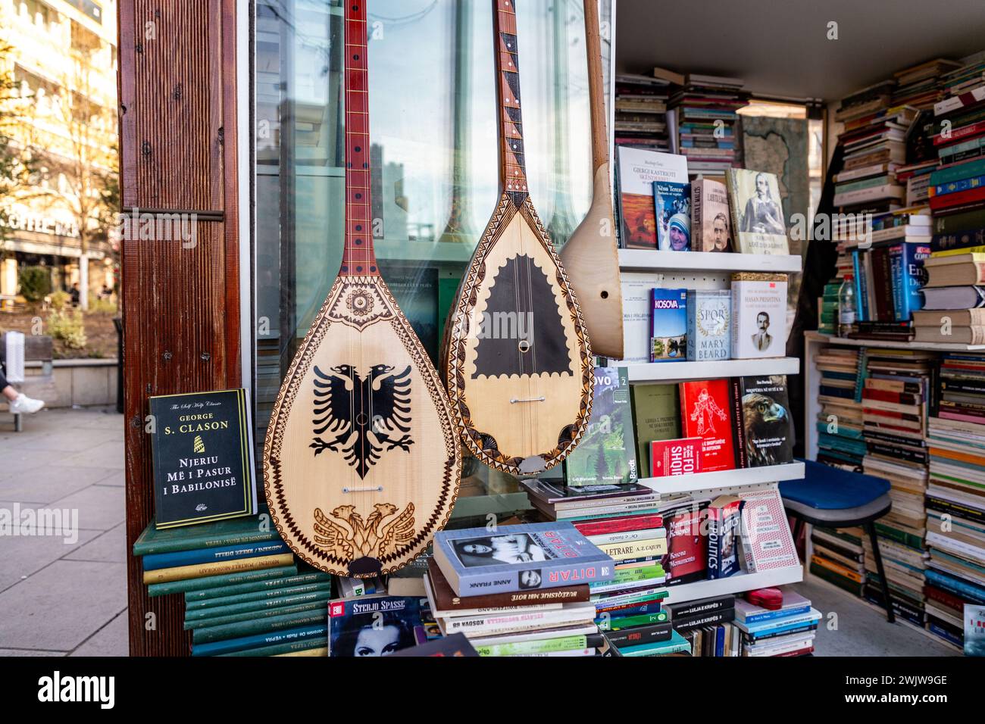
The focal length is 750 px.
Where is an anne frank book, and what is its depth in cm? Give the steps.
Position in the image: (519, 557)
Edge pixels: (434, 557), (614, 562)
Apparent span = sqrt((614 - 434)**2 + (562 - 557)**2) = 180 px
Real span ~ 23.2 cm
Distance = focal length * real span / apparent span = 750 * 23.2 / 180 = 96.7 cm
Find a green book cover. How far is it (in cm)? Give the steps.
Position in the image: (220, 582)
Edge pixels: (147, 591), (296, 569)
Apparent span = sqrt((296 - 147)**2 + (591 - 569)**2) = 151 px
Real span ~ 21.3 cm
Distance = focal length * real span / apparent span = 750 * 21.3 / 151 = 105.8 cm
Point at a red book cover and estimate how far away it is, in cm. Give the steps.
Position in the image: (709, 422)
Edge pixels: (699, 382), (721, 469)
Apparent span = sqrt((721 - 699)**2 + (469 - 382)**2) = 90 px
Real span ~ 18.8 cm
Distance = focal length * real span / apparent span = 750 * 18.8 / 90 = 156.7 cm
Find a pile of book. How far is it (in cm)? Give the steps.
Position in the image: (897, 467)
Edge pixels: (895, 351), (903, 616)
Apparent span = sqrt((903 - 895)**2 + (616 - 351)**2) = 265 px
Real span ~ 73.4 cm
Distance = focal length * real span / apparent span = 750 * 73.4 / 265 = 207.7 cm
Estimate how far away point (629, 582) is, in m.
1.24
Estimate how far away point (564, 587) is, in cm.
94.1
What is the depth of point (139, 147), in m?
1.17
